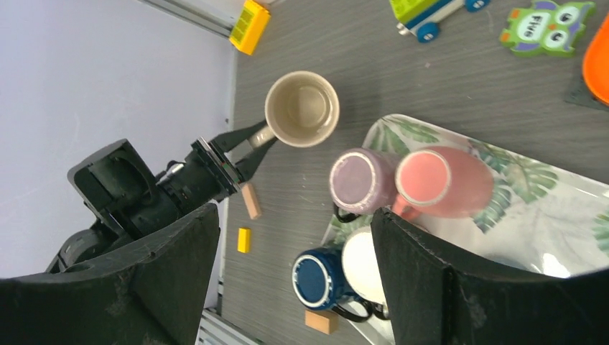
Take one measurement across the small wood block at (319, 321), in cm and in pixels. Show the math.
True span ≈ 5.4 cm
Opposite edges: (305, 321), (337, 323)
Apparent span = √((337 - 305)² + (323 - 321)²) = 32 px
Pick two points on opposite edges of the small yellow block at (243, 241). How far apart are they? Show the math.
True span ≈ 5.2 cm
Opposite edges: (243, 252), (245, 228)
Apparent span = √((245 - 243)² + (252 - 228)²) = 24 px
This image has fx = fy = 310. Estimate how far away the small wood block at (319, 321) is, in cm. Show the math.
Depth = focal length · true span / apparent span = 310 · 5.4 / 32 = 52.3 cm
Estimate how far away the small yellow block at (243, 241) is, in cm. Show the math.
Depth = focal length · true span / apparent span = 310 · 5.2 / 24 = 67.2 cm
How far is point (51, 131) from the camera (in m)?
0.56
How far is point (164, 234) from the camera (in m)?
0.10
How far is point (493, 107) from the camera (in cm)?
36.6
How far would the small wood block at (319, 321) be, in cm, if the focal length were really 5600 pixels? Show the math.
Depth = focal length · true span / apparent span = 5600 · 5.4 / 32 = 945.0 cm
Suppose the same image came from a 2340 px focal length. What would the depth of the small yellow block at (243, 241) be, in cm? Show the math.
Depth = focal length · true span / apparent span = 2340 · 5.2 / 24 = 507.0 cm
